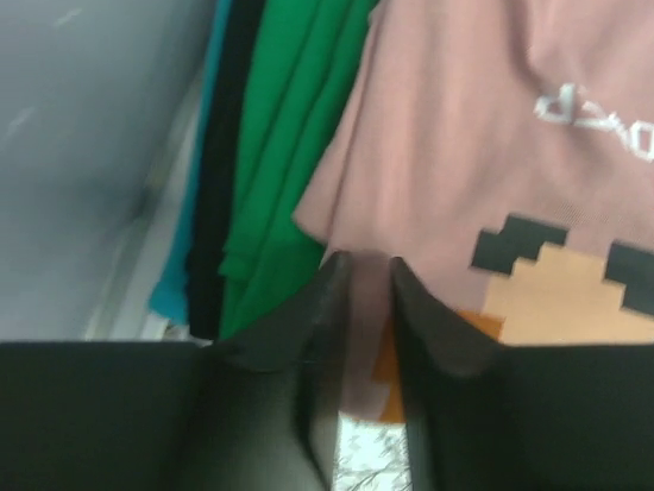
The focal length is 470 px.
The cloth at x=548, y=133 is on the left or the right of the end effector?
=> Right
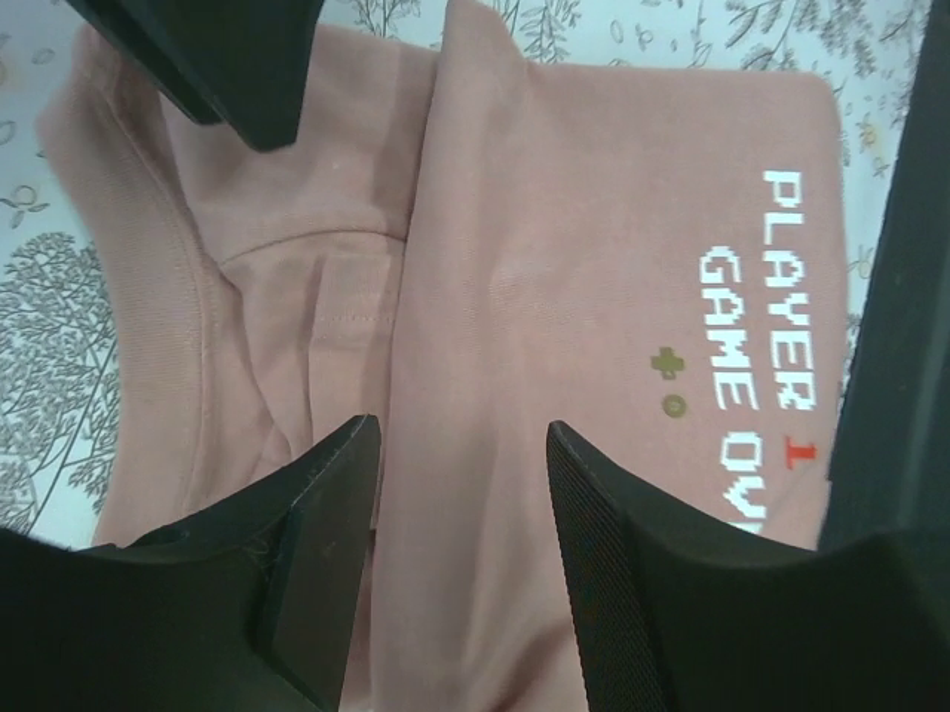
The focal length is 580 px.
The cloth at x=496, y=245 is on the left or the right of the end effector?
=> Right
